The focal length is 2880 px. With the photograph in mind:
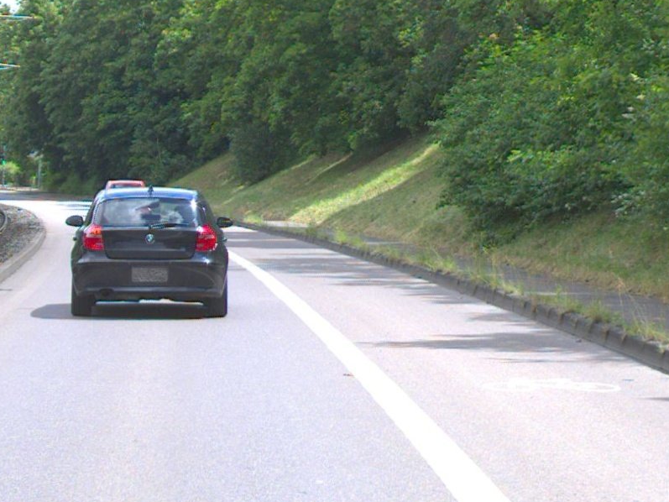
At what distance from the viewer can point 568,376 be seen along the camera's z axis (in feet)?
73.4

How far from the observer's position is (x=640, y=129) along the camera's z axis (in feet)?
136

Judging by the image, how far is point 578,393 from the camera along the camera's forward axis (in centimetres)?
2070

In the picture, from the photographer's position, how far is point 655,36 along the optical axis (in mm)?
40382

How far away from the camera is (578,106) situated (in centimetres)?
4646

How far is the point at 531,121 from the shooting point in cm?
4853

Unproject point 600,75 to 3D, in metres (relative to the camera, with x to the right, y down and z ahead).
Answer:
(3.82, -2.51, 41.33)

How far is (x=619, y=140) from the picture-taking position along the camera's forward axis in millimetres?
42656

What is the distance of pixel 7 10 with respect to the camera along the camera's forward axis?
79476 mm

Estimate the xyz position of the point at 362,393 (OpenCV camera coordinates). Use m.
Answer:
(0.19, 1.00, 20.33)

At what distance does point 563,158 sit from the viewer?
137 feet

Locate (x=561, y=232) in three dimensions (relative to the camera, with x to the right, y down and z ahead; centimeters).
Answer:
(366, -28, 4654)
